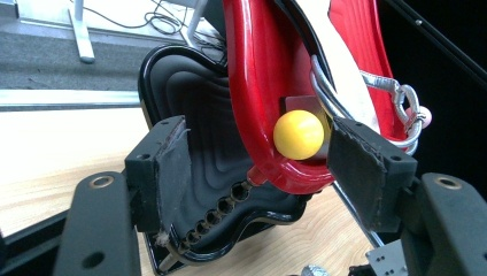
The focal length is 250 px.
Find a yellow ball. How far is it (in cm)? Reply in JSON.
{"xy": [298, 129], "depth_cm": 15.0}
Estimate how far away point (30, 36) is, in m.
1.283
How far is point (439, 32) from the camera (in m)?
0.970
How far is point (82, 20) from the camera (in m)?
1.488
